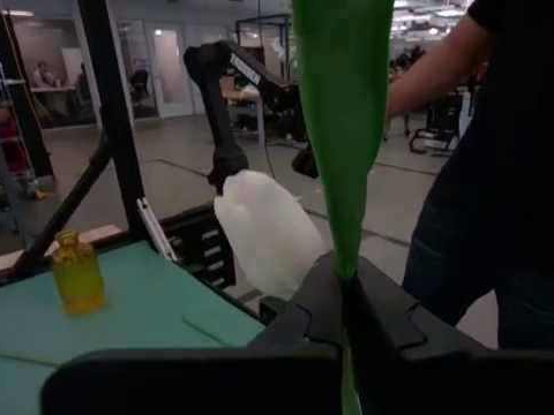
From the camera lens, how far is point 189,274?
0.701 metres

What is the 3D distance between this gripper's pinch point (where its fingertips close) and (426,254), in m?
0.728

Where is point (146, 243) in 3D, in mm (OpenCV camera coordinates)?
(-277, 78, 828)

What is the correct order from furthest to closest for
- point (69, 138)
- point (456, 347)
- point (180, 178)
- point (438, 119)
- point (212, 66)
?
point (69, 138) → point (438, 119) → point (180, 178) → point (212, 66) → point (456, 347)

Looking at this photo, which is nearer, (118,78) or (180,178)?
(118,78)

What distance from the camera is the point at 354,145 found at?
76 mm

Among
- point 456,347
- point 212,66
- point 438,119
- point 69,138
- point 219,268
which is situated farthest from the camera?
point 69,138

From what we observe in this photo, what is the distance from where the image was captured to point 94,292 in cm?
62.4

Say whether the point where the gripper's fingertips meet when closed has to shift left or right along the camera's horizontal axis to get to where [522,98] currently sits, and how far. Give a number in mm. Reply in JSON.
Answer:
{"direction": "right", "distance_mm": 348}

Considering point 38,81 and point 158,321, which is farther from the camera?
point 38,81

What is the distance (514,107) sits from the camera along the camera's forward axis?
1.772 feet

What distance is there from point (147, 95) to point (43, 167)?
204.9cm

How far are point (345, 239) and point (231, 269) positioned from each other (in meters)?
0.952

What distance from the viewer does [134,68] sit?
18.088 ft

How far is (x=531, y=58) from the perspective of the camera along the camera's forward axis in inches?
20.05

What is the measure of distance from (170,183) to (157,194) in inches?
12.55

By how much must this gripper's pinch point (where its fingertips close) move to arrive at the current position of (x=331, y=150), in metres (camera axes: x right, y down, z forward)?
(-0.010, -0.032, -0.033)

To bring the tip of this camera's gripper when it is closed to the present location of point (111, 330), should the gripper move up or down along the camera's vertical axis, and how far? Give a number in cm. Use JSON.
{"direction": "down", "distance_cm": 16.1}

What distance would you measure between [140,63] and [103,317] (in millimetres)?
5652

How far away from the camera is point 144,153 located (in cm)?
518.5

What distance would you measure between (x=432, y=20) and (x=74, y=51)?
15.348ft

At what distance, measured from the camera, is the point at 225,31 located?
5.748 metres

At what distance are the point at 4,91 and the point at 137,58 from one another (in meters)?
2.232

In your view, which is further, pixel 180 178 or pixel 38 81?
pixel 38 81

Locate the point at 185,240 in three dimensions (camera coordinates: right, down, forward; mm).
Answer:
(-212, 77, 900)

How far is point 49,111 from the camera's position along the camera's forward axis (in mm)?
5141

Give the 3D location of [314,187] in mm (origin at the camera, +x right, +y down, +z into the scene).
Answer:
(393, -207, 3843)
